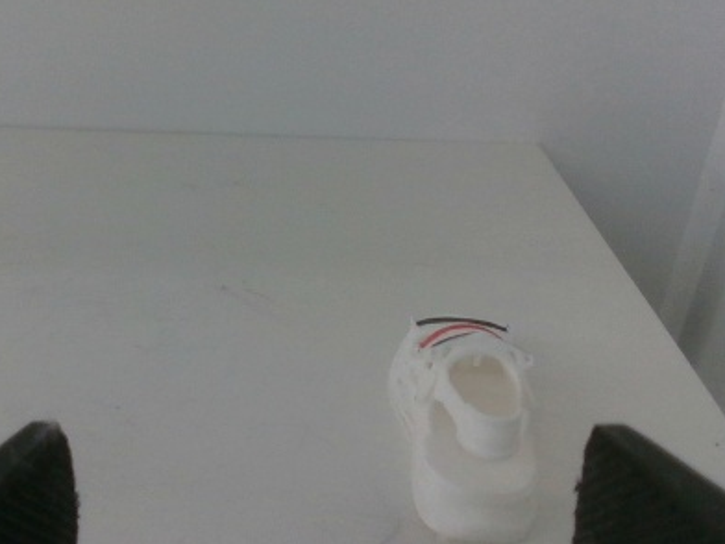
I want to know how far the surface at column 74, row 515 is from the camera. Roughly 4.4 inches.
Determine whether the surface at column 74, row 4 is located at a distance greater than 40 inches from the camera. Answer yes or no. No.
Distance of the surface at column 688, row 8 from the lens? Roughly 25.0 inches.
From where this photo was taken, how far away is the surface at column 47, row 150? Roughly 23.0 inches.
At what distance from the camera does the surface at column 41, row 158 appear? Roughly 22.6 inches.
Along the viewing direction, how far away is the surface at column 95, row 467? Roughly 12.6 inches.
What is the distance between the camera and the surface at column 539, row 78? Roughly 25.6 inches.
